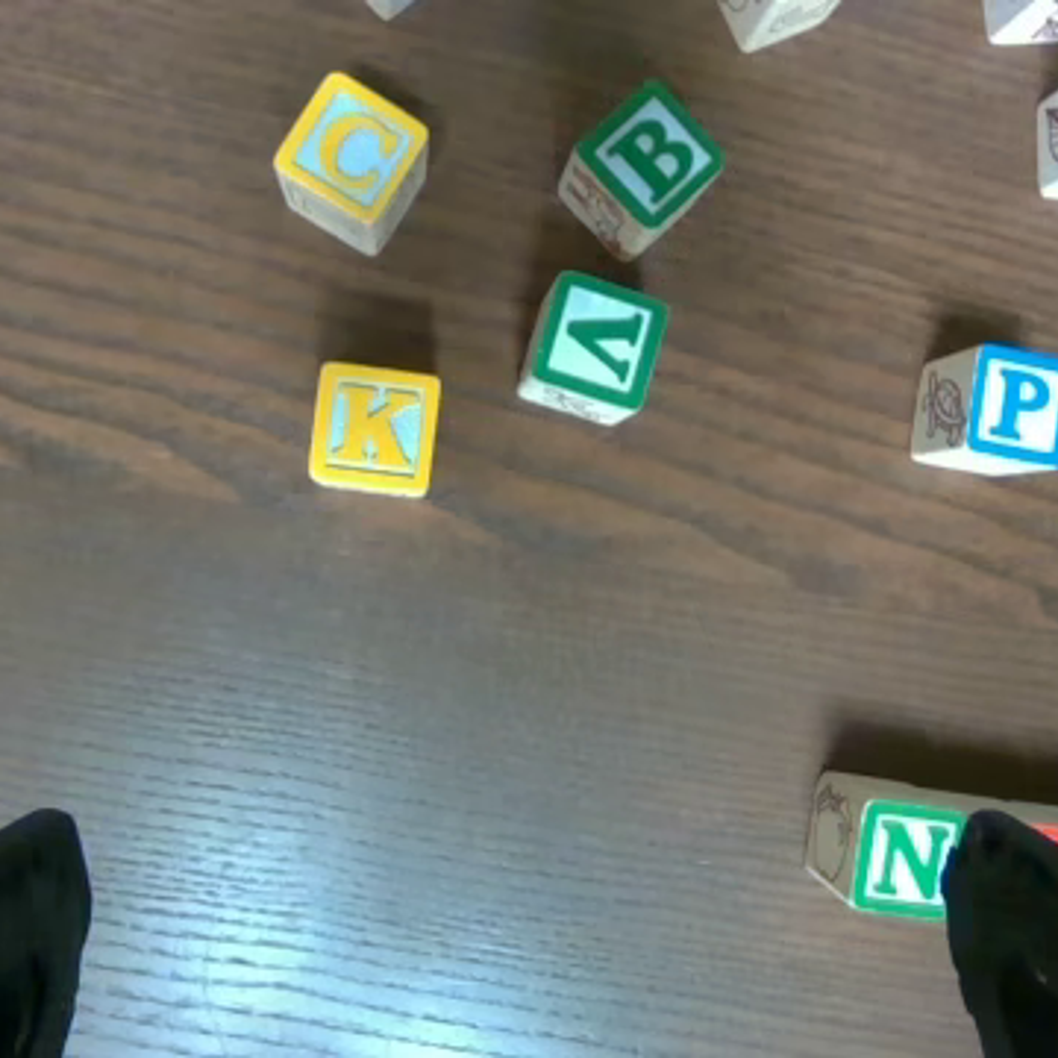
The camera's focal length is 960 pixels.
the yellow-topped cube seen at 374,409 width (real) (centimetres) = 2.9
